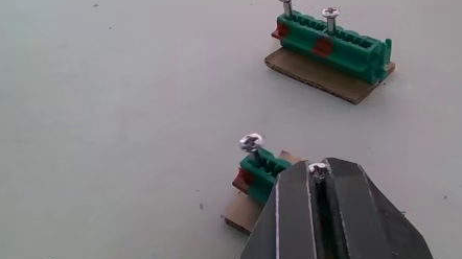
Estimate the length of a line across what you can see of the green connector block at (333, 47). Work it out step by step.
Actual span ≈ 4.8 cm
Opposite edges: (275, 30), (387, 63)
Span in the image = √((387 − 275)² + (63 − 30)²) = 117 px
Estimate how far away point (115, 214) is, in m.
0.123
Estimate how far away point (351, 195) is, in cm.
7.9
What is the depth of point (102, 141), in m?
0.143
